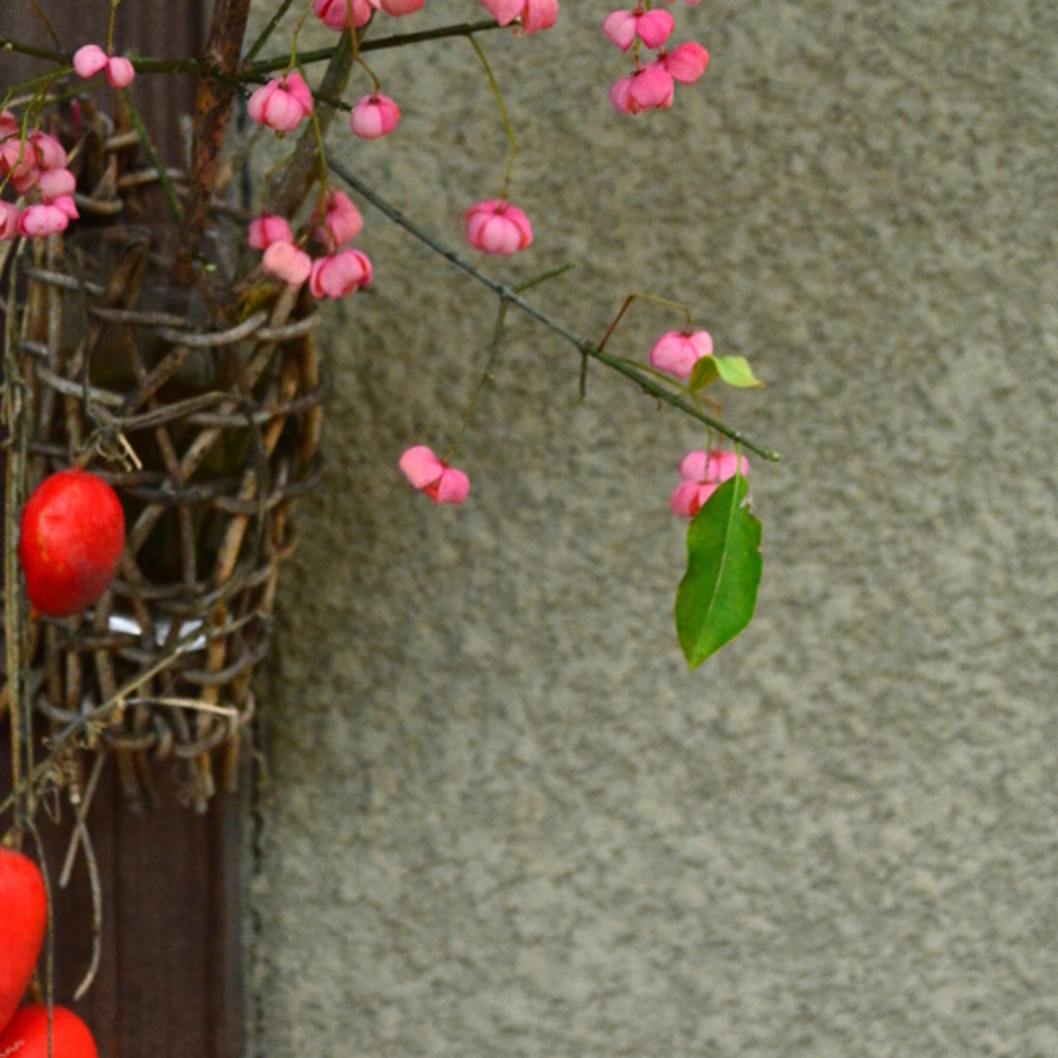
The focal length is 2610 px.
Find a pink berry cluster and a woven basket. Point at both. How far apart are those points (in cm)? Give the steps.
Pink berry cluster: pixel (18, 177), depth ~ 75.4 cm
Woven basket: pixel (165, 466), depth ~ 78.9 cm
Gap across the image ~ 9.3 cm
Depth gap = 78.9 - 75.4 = 3.5 cm
Total distance = sqrt(gap across the image**2 + depth gap**2) = sqrt(9.3**2 + 3.5**2) = 9.9 cm
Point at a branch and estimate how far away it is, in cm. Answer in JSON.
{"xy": [222, 48], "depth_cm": 75.8}
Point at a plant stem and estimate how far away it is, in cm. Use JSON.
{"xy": [542, 317], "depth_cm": 75.9}
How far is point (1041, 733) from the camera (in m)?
0.911
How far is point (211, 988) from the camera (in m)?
0.891
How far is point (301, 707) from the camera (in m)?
0.902
